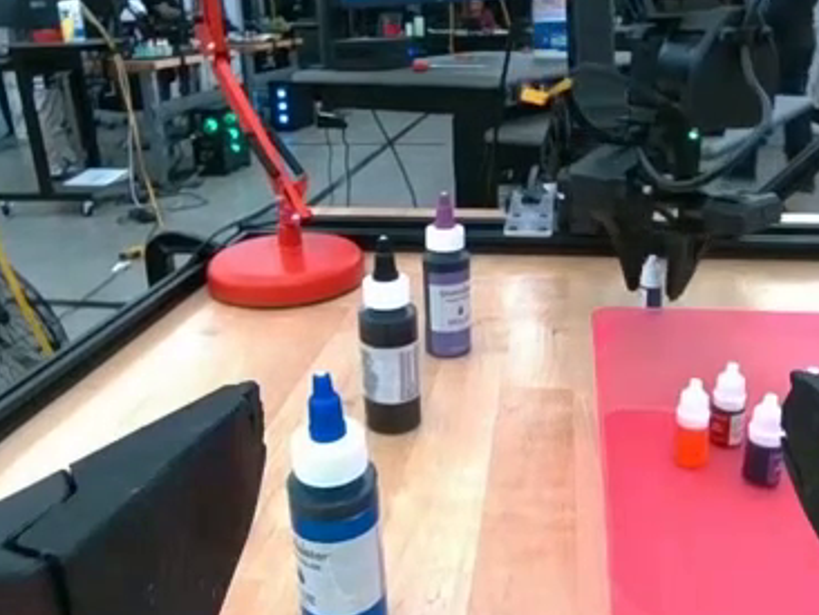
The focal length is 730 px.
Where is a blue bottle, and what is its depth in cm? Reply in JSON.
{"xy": [334, 528], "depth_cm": 27.0}
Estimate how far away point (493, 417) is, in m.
0.467
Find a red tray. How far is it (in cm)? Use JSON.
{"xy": [670, 363], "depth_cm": 52.5}
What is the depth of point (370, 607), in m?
0.290
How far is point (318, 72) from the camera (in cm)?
128.8
